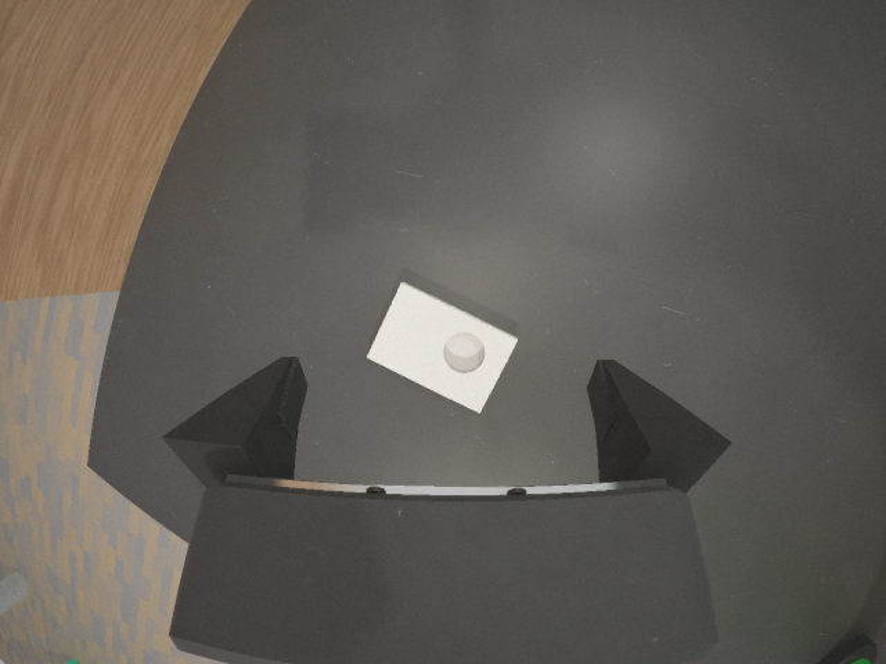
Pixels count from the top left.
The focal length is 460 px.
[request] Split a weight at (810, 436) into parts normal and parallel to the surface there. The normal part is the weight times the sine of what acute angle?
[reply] ~90 deg
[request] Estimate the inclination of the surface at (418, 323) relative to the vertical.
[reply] ~90 deg
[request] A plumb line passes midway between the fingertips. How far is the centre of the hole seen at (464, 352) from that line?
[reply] ~0.006 meters
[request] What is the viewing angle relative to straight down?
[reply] ~8 deg
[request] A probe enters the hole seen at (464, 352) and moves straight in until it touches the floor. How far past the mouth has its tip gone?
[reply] ~0.008 meters
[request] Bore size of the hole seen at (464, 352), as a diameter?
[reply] ~0.020 meters
